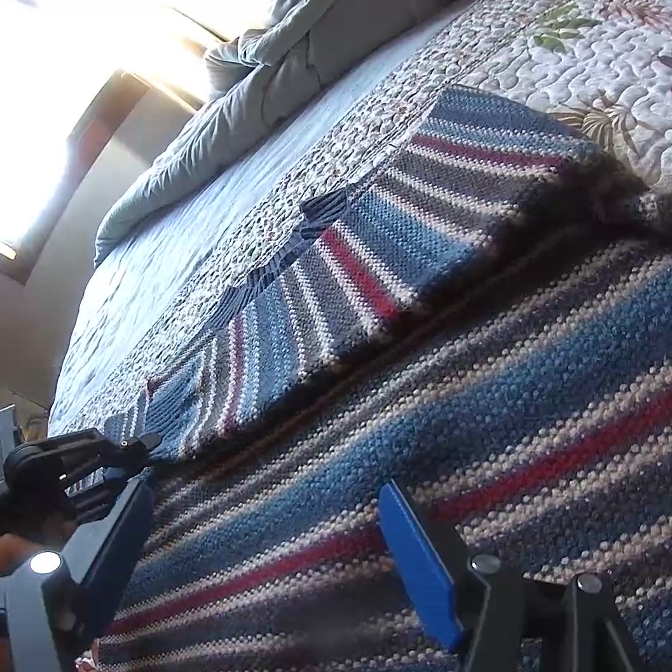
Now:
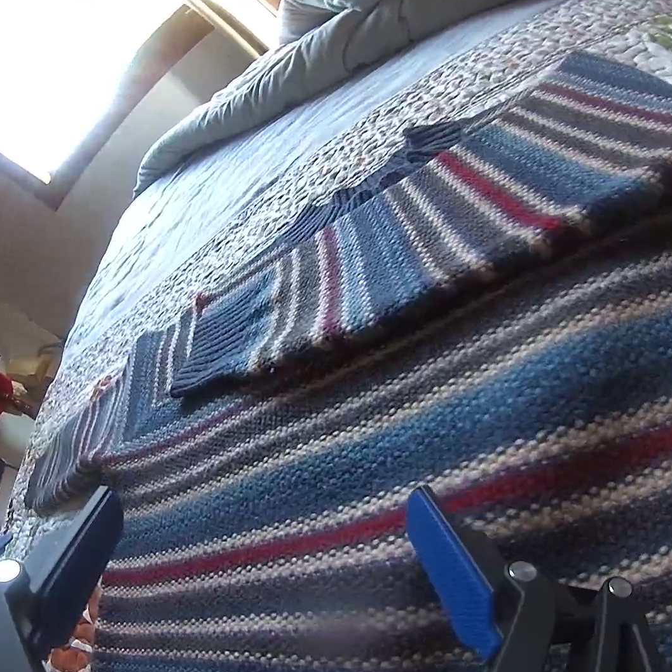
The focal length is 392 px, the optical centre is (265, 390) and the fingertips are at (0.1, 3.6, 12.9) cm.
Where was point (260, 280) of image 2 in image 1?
[191, 368]
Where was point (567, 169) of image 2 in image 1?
[420, 239]
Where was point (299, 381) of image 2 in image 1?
[217, 462]
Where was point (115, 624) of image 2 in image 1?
[112, 665]
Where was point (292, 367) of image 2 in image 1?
[208, 453]
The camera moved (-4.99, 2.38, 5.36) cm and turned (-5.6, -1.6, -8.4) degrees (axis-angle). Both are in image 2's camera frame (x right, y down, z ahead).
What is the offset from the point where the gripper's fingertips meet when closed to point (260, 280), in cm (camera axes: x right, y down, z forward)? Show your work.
Same point in image 1: (191, 368)
Lens distortion: small
With the camera's turn undone = (191, 368) rotated by (5.6, 1.6, 8.4) degrees = (208, 320)
Parallax in x = 208 − 260 = -52 px
Pixels from centre = 208 − 265 = -57 px
Depth = (focal length × move right − pixels from centre × move ahead) ÷ parallax = (392 × (-4.99) − (-57) × 5.36) ÷ (-52) = (-1956.08 − (-305.52)) ÷ (-52) = -1650.56 ÷ (-52) = 31.7 cm
Right of the camera ≈ -0.4 cm
Down from the camera ≈ -9.1 cm
Offset = (right, down, depth) − fingertips = (-0.4, -9.1, 31.7) − (0.1, 3.6, 12.9) = (-0.5, -12.7, 18.8) cm
Between the fingers? no
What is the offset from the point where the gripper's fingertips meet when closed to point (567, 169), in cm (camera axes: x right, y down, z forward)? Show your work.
Same point in image 1: (420, 239)
Lens distortion: too large to triangulate
Estimated depth ≈ 13.0 cm
Right of the camera ≈ 15.4 cm
Down from the camera ≈ -11.3 cm
Offset = (right, down, depth) − fingertips = (15.4, -11.3, 13.0) − (0.1, 3.6, 12.9) = (15.3, -14.9, 0.1) cm
Between the fingers? no
